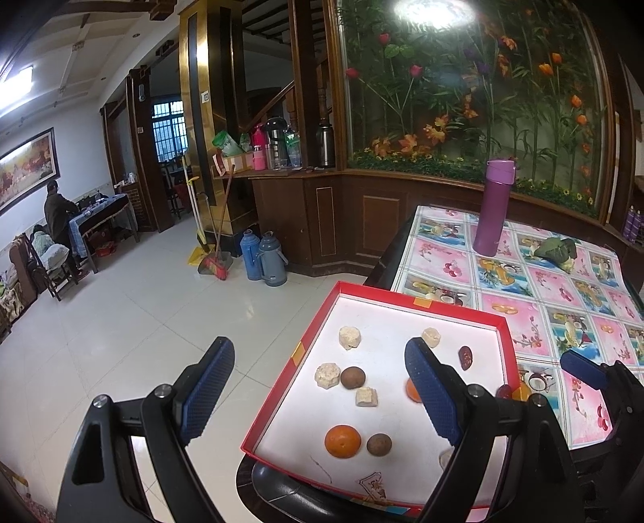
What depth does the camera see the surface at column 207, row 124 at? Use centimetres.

157.3 centimetres

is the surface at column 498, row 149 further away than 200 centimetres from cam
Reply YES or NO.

NO

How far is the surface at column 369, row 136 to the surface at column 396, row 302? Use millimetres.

1336 millimetres

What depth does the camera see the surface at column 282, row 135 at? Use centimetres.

157.8 centimetres

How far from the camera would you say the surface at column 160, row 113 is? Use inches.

141.7 inches

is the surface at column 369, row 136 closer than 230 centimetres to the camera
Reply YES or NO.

YES

